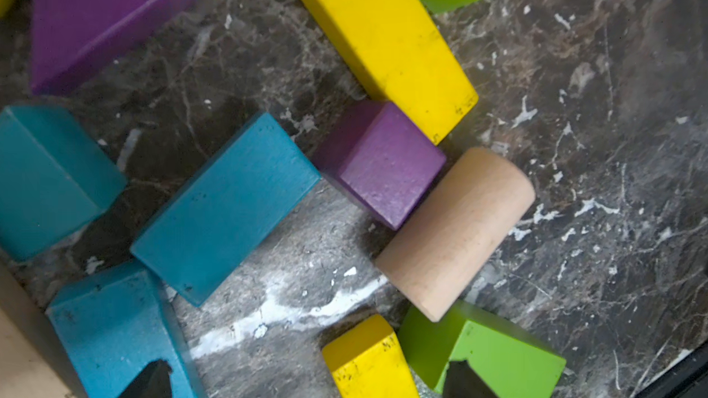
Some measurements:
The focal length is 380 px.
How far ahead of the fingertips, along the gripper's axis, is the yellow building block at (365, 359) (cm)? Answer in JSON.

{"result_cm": 3.8}

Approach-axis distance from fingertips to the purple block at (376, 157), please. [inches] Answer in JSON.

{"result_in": 1.8}

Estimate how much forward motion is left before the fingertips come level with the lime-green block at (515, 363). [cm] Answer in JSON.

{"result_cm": 4.0}

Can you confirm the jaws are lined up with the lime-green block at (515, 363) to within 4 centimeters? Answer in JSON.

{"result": false}

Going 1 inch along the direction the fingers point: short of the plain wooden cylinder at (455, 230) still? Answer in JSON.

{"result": true}

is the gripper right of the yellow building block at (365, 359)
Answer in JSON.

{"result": false}

